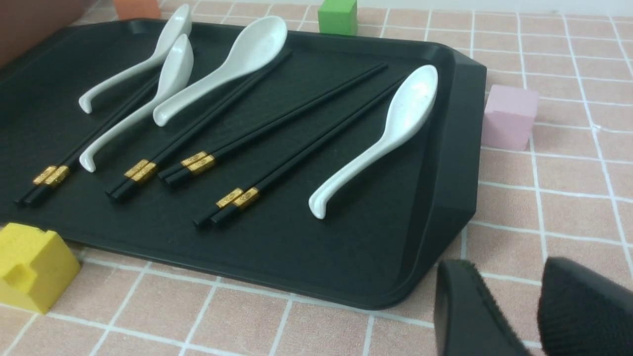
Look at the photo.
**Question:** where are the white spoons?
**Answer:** the white spoons are lying in the black tray.

**Question:** please estimate depth for the point @ x=569, y=198
In mm, please. A rough figure will do. Just the number.
**Answer:** 302

**Question:** Depth of the chopstick pairs @ x=309, y=147 from the viewer, in mm? A rough figure will do. Just the number.
**Answer:** 352

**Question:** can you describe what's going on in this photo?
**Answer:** a black tray holding white spoons and black chopsticks sits on a light, tile-patterned surface. a few colored blocks are placed around it, including yellow, green and pink ones. dark gripper fingers poke in at the bottom right.

**Question:** I wonder if the spot at pixel x=515, y=189 is further away from the camera than the spot at pixel x=349, y=315.
**Answer:** Yes.

**Question:** Can you tell if the spot at pixel x=85, y=105 is more than 300 millimeters away from the camera?
**Answer:** Yes.

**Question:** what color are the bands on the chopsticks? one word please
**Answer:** gold

